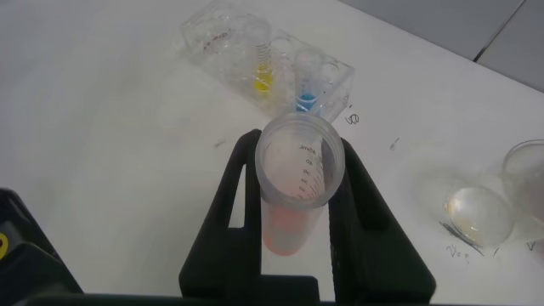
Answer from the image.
**Question:** In three-dimensional space, how far apart are the point at (x=359, y=153) and the point at (x=268, y=14) (centimetres)?
**Answer:** 31.2

**Question:** In this picture, how far from the camera is the point at (x=120, y=31) (centimetres)?
**Answer:** 51.3

**Question:** How far is the point at (x=359, y=153) from where the picture was taken (centimetres)?
**Answer:** 35.8

